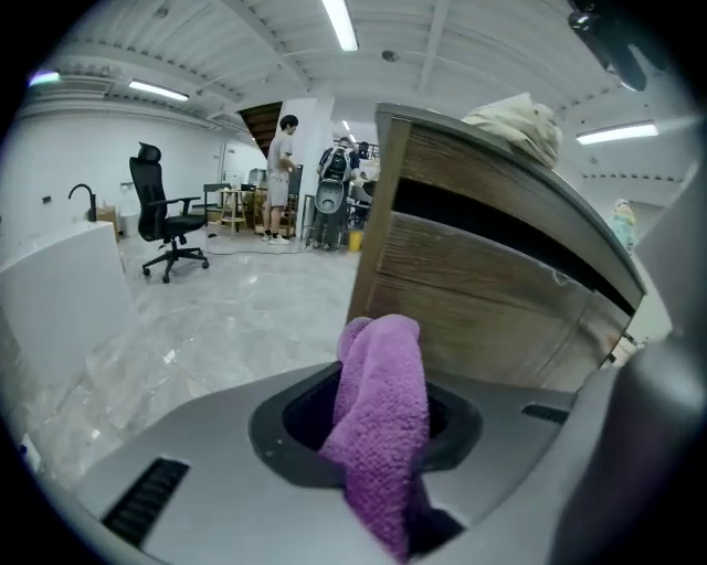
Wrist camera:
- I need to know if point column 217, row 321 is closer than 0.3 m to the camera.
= no
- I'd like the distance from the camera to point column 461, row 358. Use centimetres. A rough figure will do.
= 15
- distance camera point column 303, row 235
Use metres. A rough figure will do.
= 2.62
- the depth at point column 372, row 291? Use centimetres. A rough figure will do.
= 17
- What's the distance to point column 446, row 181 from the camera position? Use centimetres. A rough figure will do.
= 12
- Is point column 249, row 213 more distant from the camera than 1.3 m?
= yes
